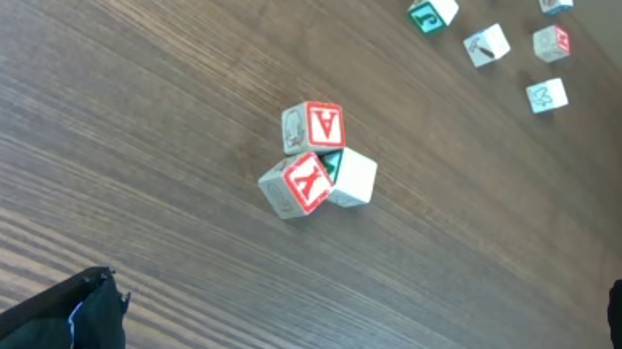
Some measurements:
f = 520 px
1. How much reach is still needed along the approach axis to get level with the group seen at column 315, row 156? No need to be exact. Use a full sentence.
The gripper's remaining advance to be level with the group seen at column 315, row 156 is 212 millimetres.
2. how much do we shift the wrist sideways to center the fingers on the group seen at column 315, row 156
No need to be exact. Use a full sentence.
For the fingers to line up with the group seen at column 315, row 156, the hand should shift 37 millimetres left.
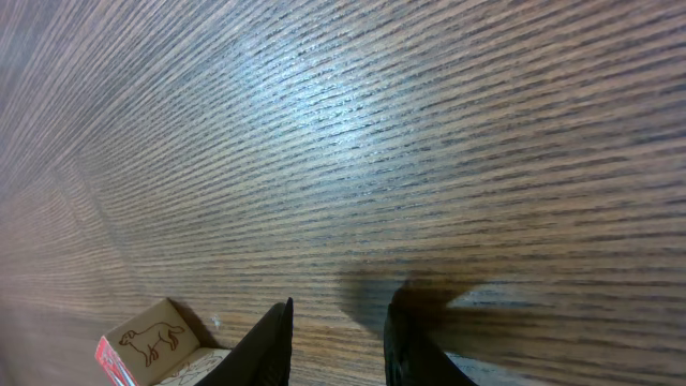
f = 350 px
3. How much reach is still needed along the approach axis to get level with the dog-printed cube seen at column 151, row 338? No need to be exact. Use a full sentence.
The gripper's remaining advance to be level with the dog-printed cube seen at column 151, row 338 is 38 millimetres.
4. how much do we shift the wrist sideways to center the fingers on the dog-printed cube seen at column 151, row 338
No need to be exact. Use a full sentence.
For the fingers to line up with the dog-printed cube seen at column 151, row 338, the hand should shift 82 millimetres left.
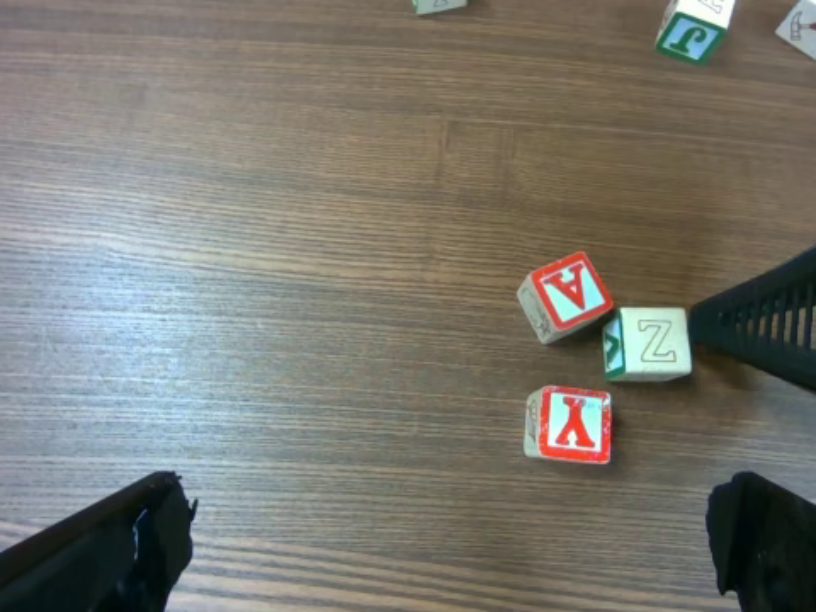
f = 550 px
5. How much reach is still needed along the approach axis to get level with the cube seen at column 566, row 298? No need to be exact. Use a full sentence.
The gripper's remaining advance to be level with the cube seen at column 566, row 298 is 150 millimetres.
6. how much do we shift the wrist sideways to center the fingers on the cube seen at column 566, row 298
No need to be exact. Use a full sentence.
For the fingers to line up with the cube seen at column 566, row 298, the hand should shift 48 millimetres right.
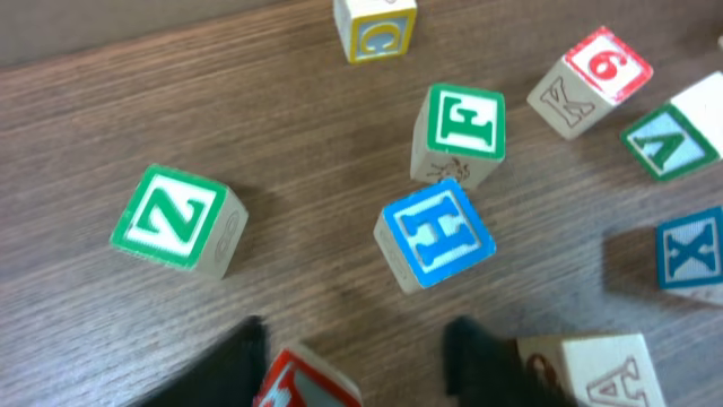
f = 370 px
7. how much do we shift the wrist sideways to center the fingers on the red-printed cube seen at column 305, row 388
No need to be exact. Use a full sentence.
For the fingers to line up with the red-printed cube seen at column 305, row 388, the hand should shift 15 millimetres left.
